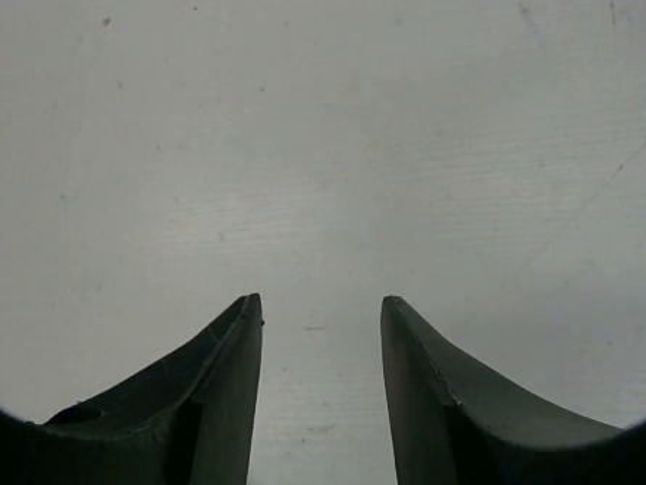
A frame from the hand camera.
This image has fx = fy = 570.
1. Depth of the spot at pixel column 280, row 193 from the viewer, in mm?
340
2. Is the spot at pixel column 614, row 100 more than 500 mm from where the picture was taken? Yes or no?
No.
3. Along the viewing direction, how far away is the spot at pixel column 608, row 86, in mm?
277
